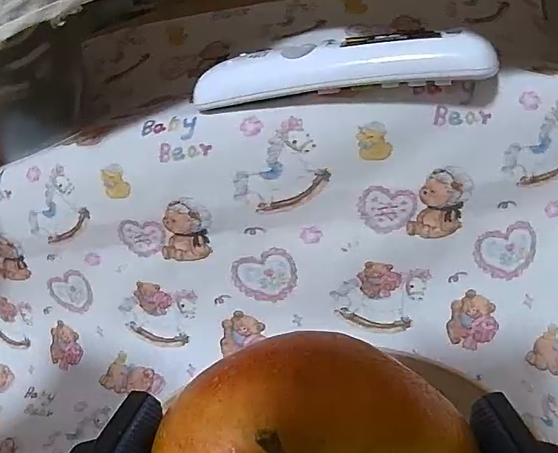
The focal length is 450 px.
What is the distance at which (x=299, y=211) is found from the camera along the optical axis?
225 millimetres

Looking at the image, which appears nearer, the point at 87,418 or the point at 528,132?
the point at 528,132

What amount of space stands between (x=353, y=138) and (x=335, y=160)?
0.014 m

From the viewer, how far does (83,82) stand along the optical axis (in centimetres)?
26.7

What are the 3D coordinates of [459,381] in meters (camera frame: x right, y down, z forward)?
(0.080, 0.068, 0.180)

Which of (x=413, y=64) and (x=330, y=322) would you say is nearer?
(x=413, y=64)

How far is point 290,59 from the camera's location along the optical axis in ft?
0.632

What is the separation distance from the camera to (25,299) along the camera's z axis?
0.281 meters

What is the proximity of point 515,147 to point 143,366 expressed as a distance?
249mm

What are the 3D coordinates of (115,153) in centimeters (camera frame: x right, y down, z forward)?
(-8.5, -3.9, 22.3)

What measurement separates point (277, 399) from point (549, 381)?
20.3 centimetres

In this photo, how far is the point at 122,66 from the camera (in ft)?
1.055

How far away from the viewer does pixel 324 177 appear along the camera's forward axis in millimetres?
215

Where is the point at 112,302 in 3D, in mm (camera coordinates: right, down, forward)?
(-105, 46, 268)

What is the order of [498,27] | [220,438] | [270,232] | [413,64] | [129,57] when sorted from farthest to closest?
[129,57], [498,27], [270,232], [413,64], [220,438]

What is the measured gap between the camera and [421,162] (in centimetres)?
20.4

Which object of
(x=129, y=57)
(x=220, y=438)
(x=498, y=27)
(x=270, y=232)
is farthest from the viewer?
(x=129, y=57)

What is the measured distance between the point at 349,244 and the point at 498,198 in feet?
0.265

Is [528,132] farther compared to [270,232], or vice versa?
[270,232]

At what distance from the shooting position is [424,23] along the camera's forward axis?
0.278 m

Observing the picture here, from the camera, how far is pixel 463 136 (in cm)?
19.6

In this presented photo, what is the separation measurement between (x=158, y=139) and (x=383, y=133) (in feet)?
0.358

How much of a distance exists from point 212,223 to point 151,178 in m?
0.040
